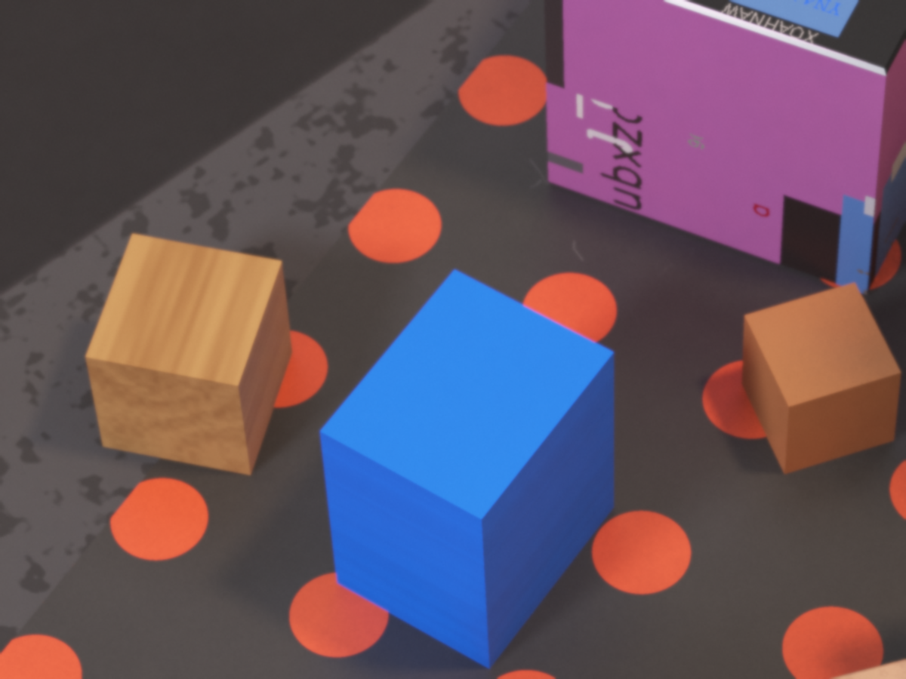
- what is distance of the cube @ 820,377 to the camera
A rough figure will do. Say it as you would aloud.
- Seven hundred thirty-nine millimetres.
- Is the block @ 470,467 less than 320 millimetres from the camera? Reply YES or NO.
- NO.
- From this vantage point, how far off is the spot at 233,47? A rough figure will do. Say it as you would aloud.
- One thousand nine hundred eight millimetres.
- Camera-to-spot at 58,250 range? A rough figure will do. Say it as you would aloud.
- One thousand eight hundred thirty-six millimetres.
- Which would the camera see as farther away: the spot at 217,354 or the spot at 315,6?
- The spot at 315,6.
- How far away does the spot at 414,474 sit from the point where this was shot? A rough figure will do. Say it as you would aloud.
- Six hundred ninety-four millimetres.
